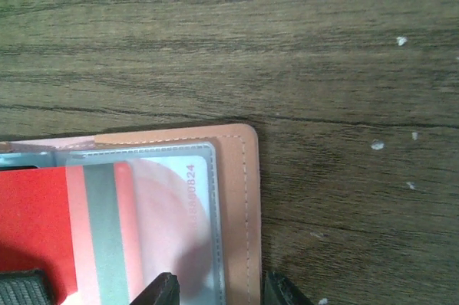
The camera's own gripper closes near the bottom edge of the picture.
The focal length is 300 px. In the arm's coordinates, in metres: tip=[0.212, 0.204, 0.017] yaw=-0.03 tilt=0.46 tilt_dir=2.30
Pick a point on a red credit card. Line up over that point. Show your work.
Red credit card: at (64, 221)
Spot straight below the gripper: (223, 290)
Offset right in the picture ≈ -0.058 m
Offset up in the picture ≈ 0.019 m
Picture right, in the arm's axes = (cos(yaw), sin(yaw)) = (cos(-0.03), sin(-0.03)) = (1.000, -0.030)
Picture up, in the arm's axes = (-sin(yaw), cos(yaw)) = (0.030, 1.000)
Move = offset right × picture right + offset up × picture up = -0.058 × (1.000, -0.030) + 0.019 × (0.030, 1.000) = (-0.057, 0.021) m
Target = tip + move = (0.212, 0.204) + (-0.057, 0.021) = (0.155, 0.225) m
Distance to move = √((-0.057)² + 0.021²) = 0.061 m
Already lined up (within 0.02 m)? 0.061 ≥ 0.02, so no
